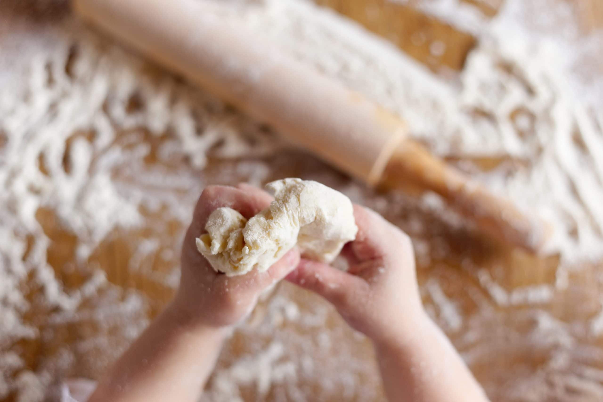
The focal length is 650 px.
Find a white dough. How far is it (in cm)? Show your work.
Pixel: (280, 228)
Edges: (199, 250), (352, 209)
Size in pixels = sqrt((352 - 199)^2 + (250 - 209)^2) = 158 px
Actual size ≈ 10.0 cm
Depth = focal length * actual size / size in pixels = 650 * 10.0 / 158 = 41.1 cm
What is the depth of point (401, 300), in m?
0.517
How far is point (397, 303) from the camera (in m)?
0.515
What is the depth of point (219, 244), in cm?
40.6
